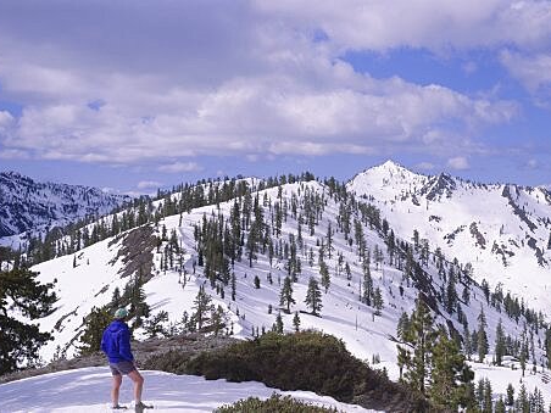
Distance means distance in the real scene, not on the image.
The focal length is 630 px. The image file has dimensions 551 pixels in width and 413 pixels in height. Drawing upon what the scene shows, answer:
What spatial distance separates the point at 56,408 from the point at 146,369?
840 centimetres

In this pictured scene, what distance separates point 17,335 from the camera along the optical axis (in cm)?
4481

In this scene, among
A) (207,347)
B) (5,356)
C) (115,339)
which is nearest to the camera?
(115,339)

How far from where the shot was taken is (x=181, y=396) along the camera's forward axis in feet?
67.2

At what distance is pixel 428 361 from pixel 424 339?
1943 mm

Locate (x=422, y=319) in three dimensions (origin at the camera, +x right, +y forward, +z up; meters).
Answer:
(12.54, 52.73, -9.69)

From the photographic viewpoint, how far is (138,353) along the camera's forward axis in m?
33.2

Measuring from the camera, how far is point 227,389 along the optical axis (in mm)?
22230

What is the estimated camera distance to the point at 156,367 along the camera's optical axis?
28362 mm

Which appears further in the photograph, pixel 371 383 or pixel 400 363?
pixel 400 363

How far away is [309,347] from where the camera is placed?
2648 cm

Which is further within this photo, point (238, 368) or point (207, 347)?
point (207, 347)

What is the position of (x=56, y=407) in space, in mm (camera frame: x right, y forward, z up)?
(-6213, 20076, -5876)

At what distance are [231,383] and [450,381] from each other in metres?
33.1

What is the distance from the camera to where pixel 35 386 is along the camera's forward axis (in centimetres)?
2481

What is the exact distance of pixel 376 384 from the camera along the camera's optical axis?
2496 centimetres

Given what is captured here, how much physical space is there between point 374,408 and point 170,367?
9.26 metres

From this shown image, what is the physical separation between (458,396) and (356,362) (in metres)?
28.3

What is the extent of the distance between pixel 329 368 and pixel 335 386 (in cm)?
128

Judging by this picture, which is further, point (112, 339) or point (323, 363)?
point (323, 363)

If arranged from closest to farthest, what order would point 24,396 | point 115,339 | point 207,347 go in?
point 115,339 → point 24,396 → point 207,347

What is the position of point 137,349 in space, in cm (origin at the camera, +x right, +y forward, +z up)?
(-692, 3477, -738)

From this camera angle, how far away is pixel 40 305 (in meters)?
47.8
